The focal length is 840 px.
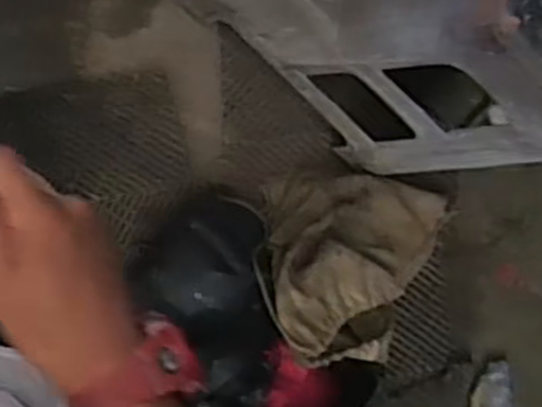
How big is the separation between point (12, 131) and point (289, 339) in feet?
1.751

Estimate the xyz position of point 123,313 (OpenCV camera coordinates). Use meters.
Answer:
(-0.080, 0.060, 0.457)

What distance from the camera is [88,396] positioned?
1.447ft

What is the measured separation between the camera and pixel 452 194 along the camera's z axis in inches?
58.09

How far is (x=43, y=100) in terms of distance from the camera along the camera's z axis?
1312 millimetres

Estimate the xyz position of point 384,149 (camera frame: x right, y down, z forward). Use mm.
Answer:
(158, -81, 1304)

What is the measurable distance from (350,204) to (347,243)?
62 mm

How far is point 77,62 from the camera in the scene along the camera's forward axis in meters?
1.309

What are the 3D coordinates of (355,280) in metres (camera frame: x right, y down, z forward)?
(0.118, 0.114, 1.356)

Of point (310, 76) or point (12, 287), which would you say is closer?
point (12, 287)

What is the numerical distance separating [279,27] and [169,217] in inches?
14.13

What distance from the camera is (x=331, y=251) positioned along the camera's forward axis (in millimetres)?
1338

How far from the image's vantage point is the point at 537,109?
91.4 centimetres

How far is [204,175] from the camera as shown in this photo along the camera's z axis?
141.8cm

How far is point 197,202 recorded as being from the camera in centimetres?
132.8

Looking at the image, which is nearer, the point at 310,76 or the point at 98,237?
the point at 98,237

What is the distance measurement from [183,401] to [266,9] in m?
0.801

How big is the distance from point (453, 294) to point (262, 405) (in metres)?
0.408

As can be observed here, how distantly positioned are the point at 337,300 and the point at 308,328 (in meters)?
0.076

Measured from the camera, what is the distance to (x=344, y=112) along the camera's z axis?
130.8 centimetres
